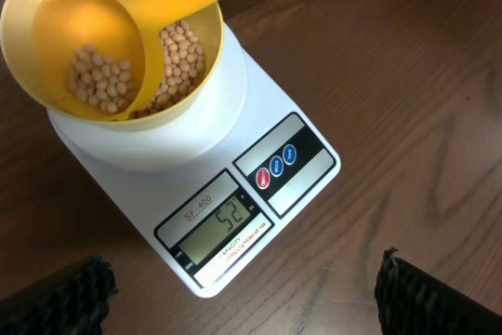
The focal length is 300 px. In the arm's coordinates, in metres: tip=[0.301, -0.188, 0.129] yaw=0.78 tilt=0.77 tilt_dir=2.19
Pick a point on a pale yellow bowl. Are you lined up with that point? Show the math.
Pale yellow bowl: pixel (37, 55)
Where the gripper would land if lowered vertically: (220, 267)
Error right in the picture ≈ -0.114 m
Error up in the picture ≈ 0.115 m
Picture right, in the arm's axes = (cos(yaw), sin(yaw)) = (cos(0.78), sin(0.78)) = (0.711, 0.703)
Picture up, in the arm's axes = (-sin(yaw), cos(yaw)) = (-0.703, 0.711)
Move = error right × picture right + error up × picture up = -0.114 × (0.711, 0.703) + 0.115 × (-0.703, 0.711) = (-0.162, 0.002) m
Goal = tip + move = (0.301, -0.188) + (-0.162, 0.002) = (0.139, -0.186) m
Length of the move = √((-0.162)² + 0.002²) = 0.162 m
Lined up (within 0.02 m)? 0.162 ≥ 0.02, so no
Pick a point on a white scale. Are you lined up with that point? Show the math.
White scale: pixel (240, 162)
Where the gripper would land if lowered vertically: (220, 267)
Error right in the picture ≈ 0.011 m
Error up in the picture ≈ 0.075 m
Picture right, in the arm's axes = (cos(yaw), sin(yaw)) = (cos(0.78), sin(0.78)) = (0.711, 0.703)
Picture up, in the arm's axes = (-sin(yaw), cos(yaw)) = (-0.703, 0.711)
Move = error right × picture right + error up × picture up = 0.011 × (0.711, 0.703) + 0.075 × (-0.703, 0.711) = (-0.045, 0.061) m
Goal = tip + move = (0.301, -0.188) + (-0.045, 0.061) = (0.256, -0.127) m
Length of the move = √((-0.045)² + 0.061²) = 0.076 m
Lined up (within 0.02 m)? 0.076 ≥ 0.02, so no
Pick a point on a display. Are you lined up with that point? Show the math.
Display: pixel (231, 214)
Where the gripper would land if lowered vertically: (220, 267)
Error right in the picture ≈ 0.007 m
Error up in the picture ≈ 0.037 m
Picture right, in the arm's axes = (cos(yaw), sin(yaw)) = (cos(0.78), sin(0.78)) = (0.711, 0.703)
Picture up, in the arm's axes = (-sin(yaw), cos(yaw)) = (-0.703, 0.711)
Move = error right × picture right + error up × picture up = 0.007 × (0.711, 0.703) + 0.037 × (-0.703, 0.711) = (-0.021, 0.031) m
Goal = tip + move = (0.301, -0.188) + (-0.021, 0.031) = (0.280, -0.157) m
Length of the move = √((-0.021)² + 0.031²) = 0.037 m
Lined up (within 0.02 m)? 0.037 ≥ 0.02, so no
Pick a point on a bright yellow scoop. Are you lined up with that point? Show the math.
Bright yellow scoop: pixel (118, 26)
Where the gripper would land if lowered vertically: (220, 267)
Error right in the picture ≈ -0.076 m
Error up in the picture ≈ 0.149 m
Picture right, in the arm's axes = (cos(yaw), sin(yaw)) = (cos(0.78), sin(0.78)) = (0.711, 0.703)
Picture up, in the arm's axes = (-sin(yaw), cos(yaw)) = (-0.703, 0.711)
Move = error right × picture right + error up × picture up = -0.076 × (0.711, 0.703) + 0.149 × (-0.703, 0.711) = (-0.159, 0.053) m
Goal = tip + move = (0.301, -0.188) + (-0.159, 0.053) = (0.142, -0.135) m
Length of the move = √((-0.159)² + 0.053²) = 0.168 m
Lined up (within 0.02 m)? 0.168 ≥ 0.02, so no
